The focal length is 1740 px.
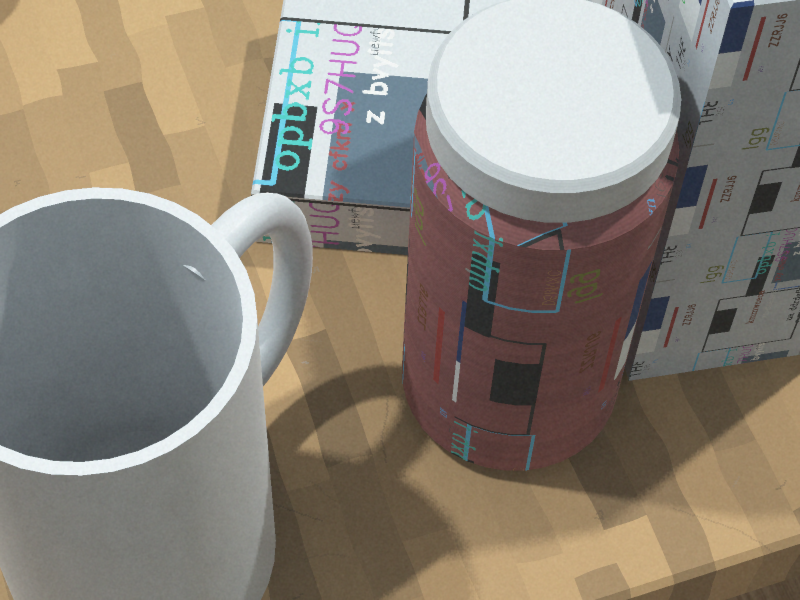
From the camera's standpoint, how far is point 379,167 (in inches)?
19.84

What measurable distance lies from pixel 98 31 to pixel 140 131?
4.4 centimetres

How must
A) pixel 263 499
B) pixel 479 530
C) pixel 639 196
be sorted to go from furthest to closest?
pixel 479 530
pixel 263 499
pixel 639 196

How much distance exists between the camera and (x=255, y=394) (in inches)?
15.06

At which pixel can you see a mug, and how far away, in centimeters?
(131, 374), 45.5 centimeters

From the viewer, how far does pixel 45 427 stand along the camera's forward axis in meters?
0.46

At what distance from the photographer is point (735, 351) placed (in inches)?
19.45

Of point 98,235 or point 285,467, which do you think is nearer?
point 98,235

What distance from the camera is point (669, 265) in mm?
448

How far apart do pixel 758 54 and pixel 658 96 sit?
0.076ft

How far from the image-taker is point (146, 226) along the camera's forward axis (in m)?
0.40

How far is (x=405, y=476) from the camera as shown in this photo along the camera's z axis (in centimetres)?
48.0

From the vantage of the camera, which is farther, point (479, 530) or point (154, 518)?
point (479, 530)

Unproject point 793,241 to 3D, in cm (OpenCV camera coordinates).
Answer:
(10.1, -1.5, 44.9)

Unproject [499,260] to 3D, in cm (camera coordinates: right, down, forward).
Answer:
(2.2, -0.9, 39.2)

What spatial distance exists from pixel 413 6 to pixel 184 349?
15.4 cm

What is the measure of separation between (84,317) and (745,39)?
17.2 cm

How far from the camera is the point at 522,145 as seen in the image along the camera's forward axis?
374mm
